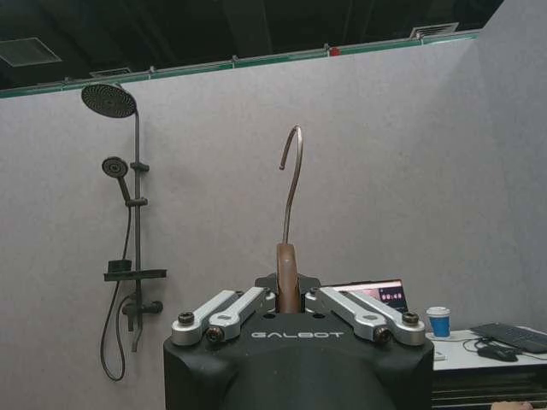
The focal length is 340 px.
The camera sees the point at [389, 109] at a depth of 1.72 m.
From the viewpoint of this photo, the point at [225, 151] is 1.76 m away.
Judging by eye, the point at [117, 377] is 1.62 m from the camera.
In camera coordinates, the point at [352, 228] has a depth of 1.63 m.
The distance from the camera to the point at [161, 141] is 1.80 m.
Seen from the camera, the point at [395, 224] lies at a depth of 1.62 m.
